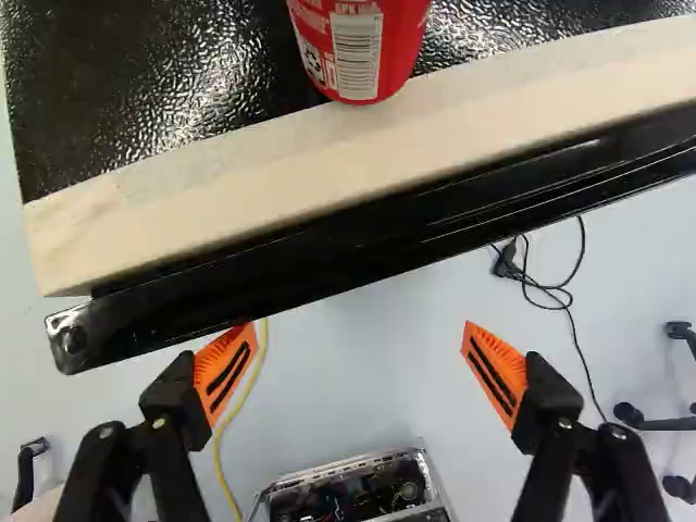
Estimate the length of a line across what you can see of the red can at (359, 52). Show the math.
Physical size ≈ 5.1 cm
Endpoints: (300, 52), (417, 52)
Size in pixels = 417 - 300 = 117 px
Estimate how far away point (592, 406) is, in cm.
94.0
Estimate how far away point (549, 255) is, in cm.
95.2
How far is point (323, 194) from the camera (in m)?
0.132
